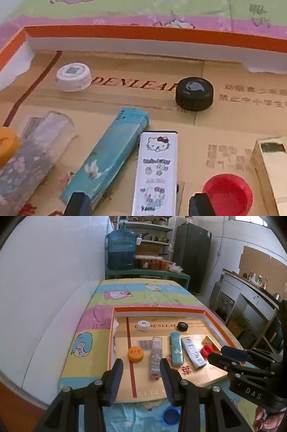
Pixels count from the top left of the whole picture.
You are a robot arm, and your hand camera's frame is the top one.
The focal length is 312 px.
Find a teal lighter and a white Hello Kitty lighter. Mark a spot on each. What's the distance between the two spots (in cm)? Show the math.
Teal lighter: pixel (104, 161), depth ≈ 19.4 cm
White Hello Kitty lighter: pixel (156, 189), depth ≈ 17.8 cm
Gap in the image plane ≈ 3.4 cm
Depth gap = 19.4 − 17.8 = 1.6 cm
Distance = √(gap in the image plane² + depth gap²) = √(3.4² + 1.6²) = 3.8 cm
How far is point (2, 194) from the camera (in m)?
0.176
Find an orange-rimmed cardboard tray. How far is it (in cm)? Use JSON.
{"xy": [178, 42], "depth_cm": 27.5}
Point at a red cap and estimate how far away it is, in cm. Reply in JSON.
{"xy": [227, 196], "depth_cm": 17.8}
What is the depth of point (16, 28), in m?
0.369
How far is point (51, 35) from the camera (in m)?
0.302
